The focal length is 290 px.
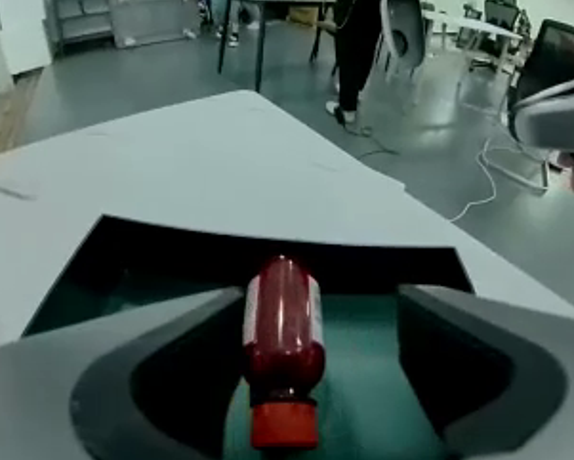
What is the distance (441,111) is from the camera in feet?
6.803

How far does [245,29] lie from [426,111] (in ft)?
9.635

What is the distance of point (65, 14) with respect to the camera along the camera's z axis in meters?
2.405

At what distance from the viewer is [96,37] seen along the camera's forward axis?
109.50 inches

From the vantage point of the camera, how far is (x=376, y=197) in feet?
0.969

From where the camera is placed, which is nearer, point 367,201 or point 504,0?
point 367,201

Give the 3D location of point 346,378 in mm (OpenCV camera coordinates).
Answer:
(35, 96, 182)

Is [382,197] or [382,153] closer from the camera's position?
[382,197]

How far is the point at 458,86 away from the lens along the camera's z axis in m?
2.388

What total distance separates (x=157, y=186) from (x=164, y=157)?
5.1cm

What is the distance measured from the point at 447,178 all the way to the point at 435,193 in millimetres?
184

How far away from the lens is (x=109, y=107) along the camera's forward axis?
189.1 cm

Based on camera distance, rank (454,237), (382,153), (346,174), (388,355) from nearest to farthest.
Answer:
(388,355)
(454,237)
(346,174)
(382,153)

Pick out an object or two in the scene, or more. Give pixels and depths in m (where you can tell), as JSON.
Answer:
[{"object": "box", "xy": [128, 250], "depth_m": 0.214}, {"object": "bottle", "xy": [283, 327]}]

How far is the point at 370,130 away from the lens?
71.41 inches

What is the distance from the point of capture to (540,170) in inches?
61.67

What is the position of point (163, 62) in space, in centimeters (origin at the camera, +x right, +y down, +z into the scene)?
(-131.6, -161.8, 251.3)

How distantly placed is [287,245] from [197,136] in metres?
0.235
